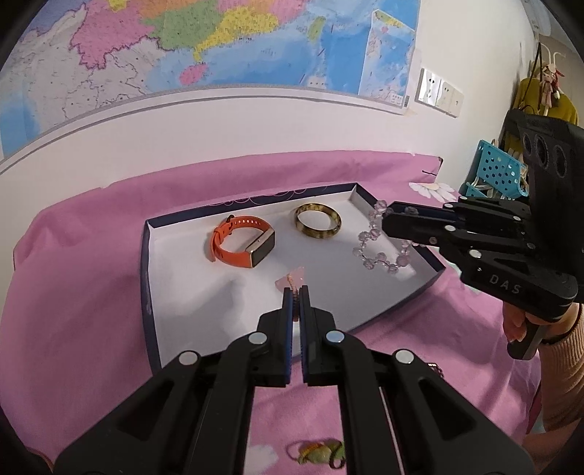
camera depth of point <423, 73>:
34 cm
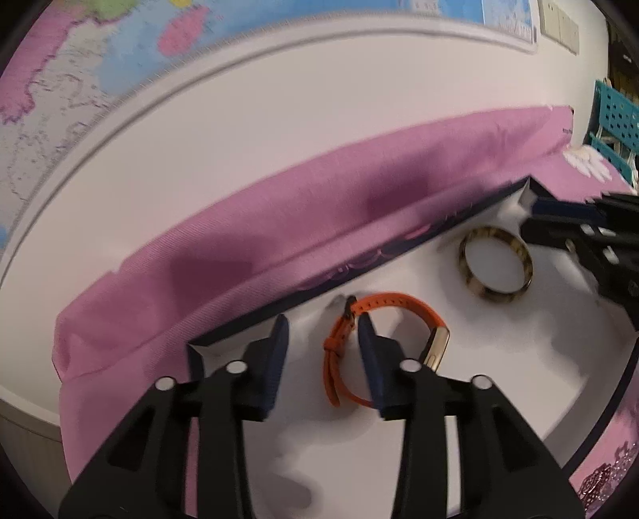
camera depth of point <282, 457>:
11 cm
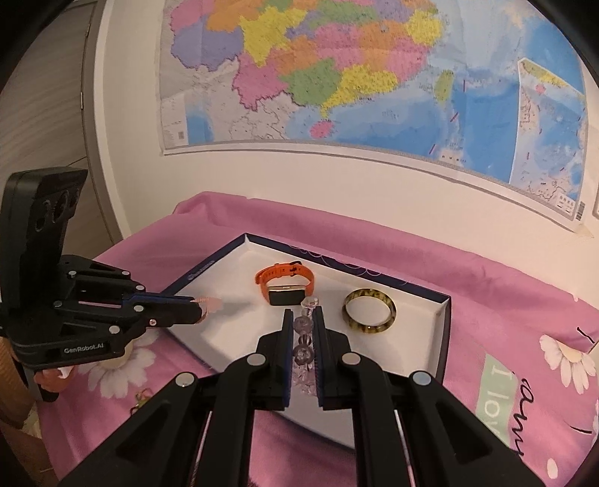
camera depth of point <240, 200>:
44 cm
